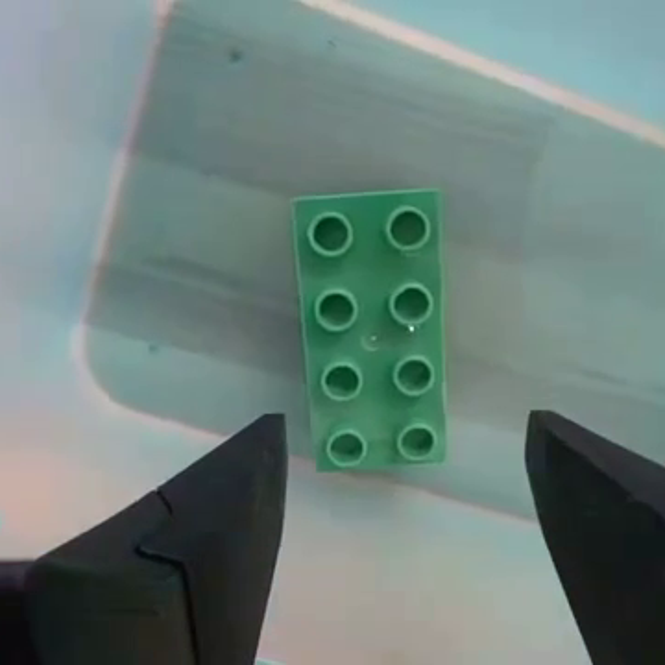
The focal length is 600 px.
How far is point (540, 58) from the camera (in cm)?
14.6
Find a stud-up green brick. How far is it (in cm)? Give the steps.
Pixel: (368, 233)
Opposite edges: (366, 194), (377, 467)
Apparent size = √((377 − 366)² + (467 − 194)²) = 273 px
True size ≈ 6.2 cm
Depth = focal length × true size ÷ apparent size = 600 × 6.2 ÷ 273 = 13.6 cm
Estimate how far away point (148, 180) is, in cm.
14.5
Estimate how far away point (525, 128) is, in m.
0.15
